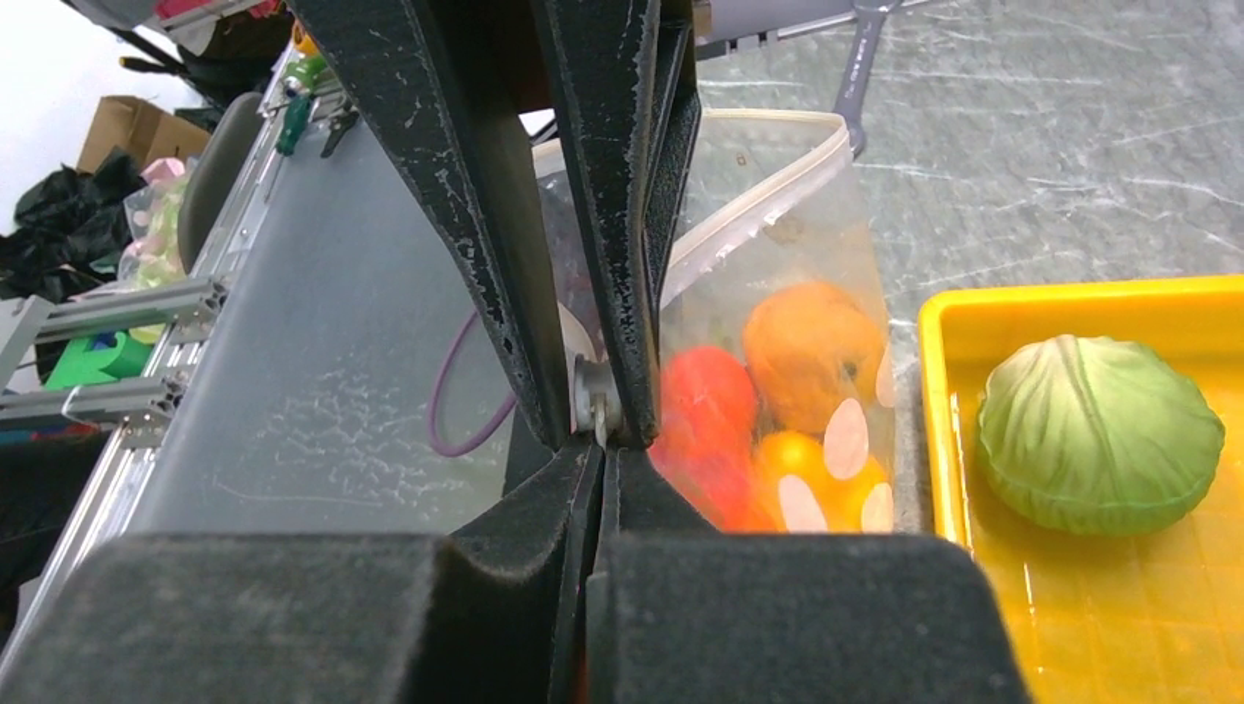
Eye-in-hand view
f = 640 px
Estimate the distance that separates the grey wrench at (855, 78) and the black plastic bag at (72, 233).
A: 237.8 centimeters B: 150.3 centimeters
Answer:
A
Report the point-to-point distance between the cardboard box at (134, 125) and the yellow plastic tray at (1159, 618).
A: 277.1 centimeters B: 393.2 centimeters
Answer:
A
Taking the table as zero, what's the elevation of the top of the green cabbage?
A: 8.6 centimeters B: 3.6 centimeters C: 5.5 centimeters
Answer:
A
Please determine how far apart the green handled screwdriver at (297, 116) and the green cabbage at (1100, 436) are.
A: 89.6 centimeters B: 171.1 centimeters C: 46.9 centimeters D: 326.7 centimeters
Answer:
A
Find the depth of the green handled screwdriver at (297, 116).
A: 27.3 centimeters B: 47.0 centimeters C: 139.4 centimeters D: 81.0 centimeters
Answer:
D
